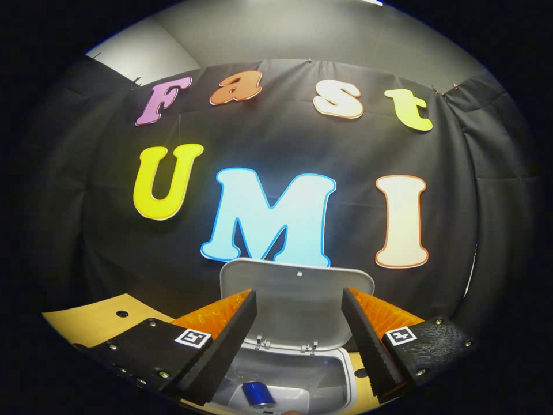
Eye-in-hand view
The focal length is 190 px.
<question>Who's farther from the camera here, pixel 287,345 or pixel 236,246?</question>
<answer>pixel 236,246</answer>
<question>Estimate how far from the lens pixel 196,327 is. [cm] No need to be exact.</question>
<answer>approximately 8 cm</answer>
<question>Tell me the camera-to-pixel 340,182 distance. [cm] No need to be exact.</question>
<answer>approximately 47 cm</answer>
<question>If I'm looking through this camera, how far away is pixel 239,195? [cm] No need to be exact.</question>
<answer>approximately 50 cm</answer>
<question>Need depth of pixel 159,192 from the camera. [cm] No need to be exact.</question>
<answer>approximately 54 cm</answer>
